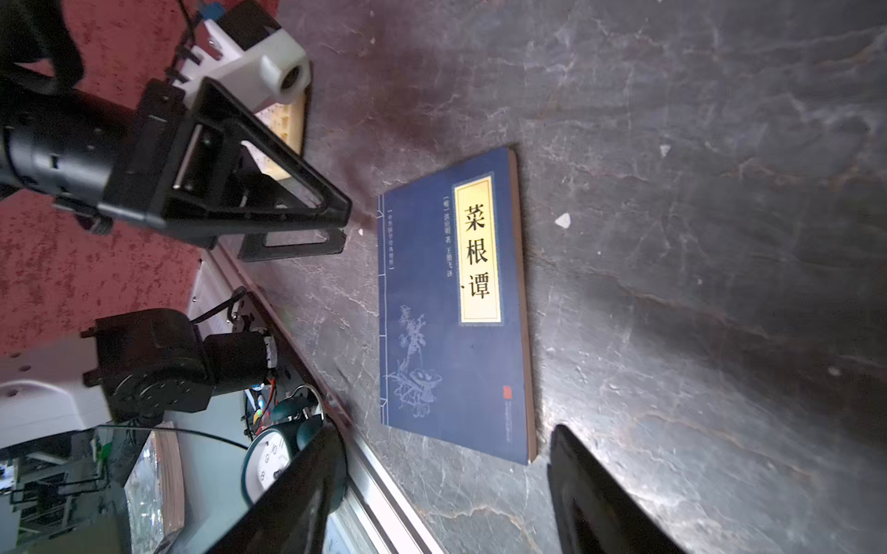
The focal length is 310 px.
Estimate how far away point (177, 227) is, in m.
0.130
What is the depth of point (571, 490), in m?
0.080
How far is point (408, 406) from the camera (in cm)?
24.5
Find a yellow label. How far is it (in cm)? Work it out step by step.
Pixel: (476, 222)
Endpoints: (472, 182), (481, 322)
Size in the image = sqrt((481 - 472)^2 + (322 - 182)^2) = 140 px
Actual size: about 9.2 cm
Depth = focal length * actual size / size in the image = 310 * 9.2 / 140 = 20.4 cm
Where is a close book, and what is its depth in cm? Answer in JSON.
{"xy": [454, 337], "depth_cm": 22.5}
